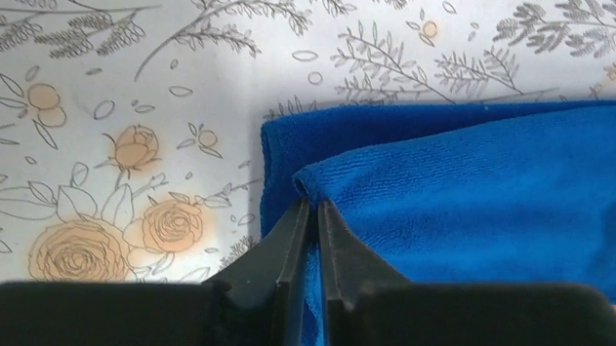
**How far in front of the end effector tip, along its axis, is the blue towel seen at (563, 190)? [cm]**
About 6.1 cm.

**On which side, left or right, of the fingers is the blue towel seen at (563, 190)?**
Right.

